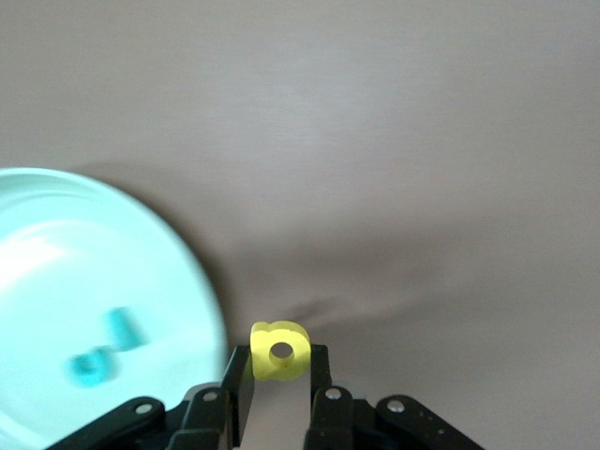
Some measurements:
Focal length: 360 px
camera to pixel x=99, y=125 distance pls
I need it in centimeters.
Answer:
~20.7 cm.
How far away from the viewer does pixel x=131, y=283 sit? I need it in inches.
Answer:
~8.3 in.
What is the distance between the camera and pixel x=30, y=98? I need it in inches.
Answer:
~8.2 in.
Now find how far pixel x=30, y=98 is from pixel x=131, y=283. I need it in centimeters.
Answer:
~12.1 cm.
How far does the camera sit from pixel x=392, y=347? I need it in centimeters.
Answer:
~21.3 cm.
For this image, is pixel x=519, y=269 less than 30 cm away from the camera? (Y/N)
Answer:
Y.
